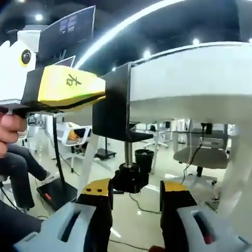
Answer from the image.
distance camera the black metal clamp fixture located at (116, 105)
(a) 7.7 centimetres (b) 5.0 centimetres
a
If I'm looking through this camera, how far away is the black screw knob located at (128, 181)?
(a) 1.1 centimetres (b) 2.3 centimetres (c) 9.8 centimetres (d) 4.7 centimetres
c
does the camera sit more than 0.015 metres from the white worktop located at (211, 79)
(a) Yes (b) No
a
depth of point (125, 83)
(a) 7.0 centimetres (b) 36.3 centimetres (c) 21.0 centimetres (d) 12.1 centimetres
a
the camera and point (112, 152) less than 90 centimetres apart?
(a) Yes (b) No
b
